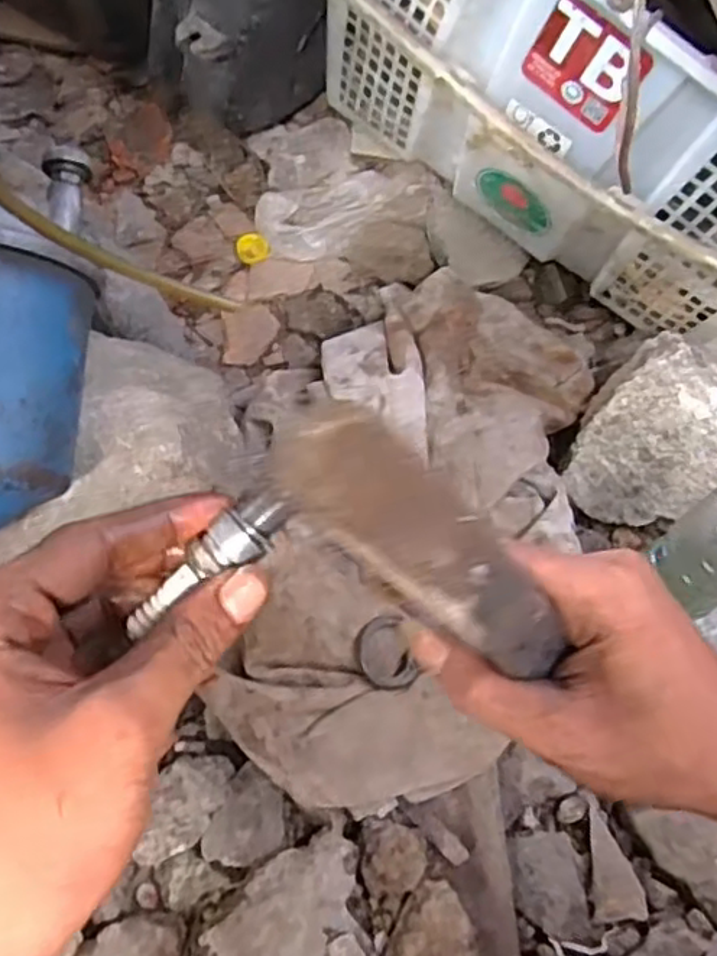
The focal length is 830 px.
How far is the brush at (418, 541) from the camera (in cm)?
23.3
